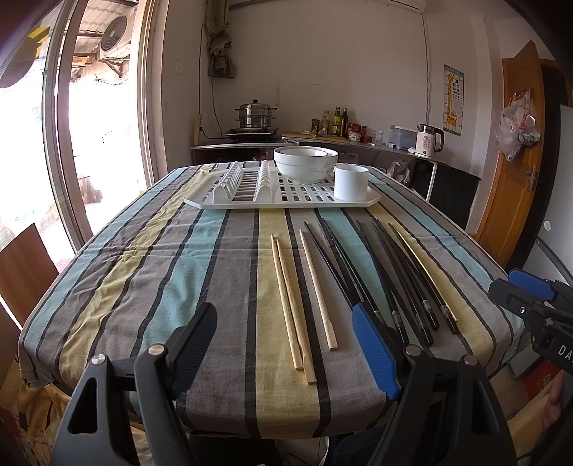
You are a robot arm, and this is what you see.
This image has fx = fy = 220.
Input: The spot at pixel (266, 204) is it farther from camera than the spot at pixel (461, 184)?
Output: nope
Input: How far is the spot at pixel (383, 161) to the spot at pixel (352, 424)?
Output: 73.7 inches
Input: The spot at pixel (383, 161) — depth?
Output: 63.3 inches
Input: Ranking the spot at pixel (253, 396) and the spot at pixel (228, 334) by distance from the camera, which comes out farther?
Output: the spot at pixel (228, 334)
